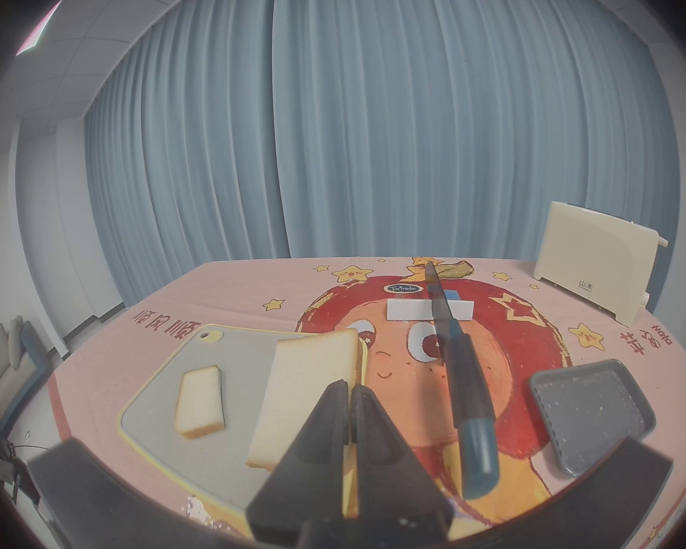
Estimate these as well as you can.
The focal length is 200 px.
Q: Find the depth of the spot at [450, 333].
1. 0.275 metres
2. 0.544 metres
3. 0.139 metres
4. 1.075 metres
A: 3. 0.139 metres
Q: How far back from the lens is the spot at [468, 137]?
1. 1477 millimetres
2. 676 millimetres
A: 2. 676 millimetres
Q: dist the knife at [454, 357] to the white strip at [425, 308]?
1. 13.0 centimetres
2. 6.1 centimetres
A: 1. 13.0 centimetres
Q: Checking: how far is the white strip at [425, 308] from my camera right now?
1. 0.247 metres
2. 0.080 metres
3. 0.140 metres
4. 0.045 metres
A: 1. 0.247 metres
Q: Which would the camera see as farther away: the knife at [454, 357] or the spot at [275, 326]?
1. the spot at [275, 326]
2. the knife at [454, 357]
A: 1. the spot at [275, 326]
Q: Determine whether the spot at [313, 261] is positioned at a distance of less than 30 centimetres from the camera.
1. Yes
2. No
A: 2. No
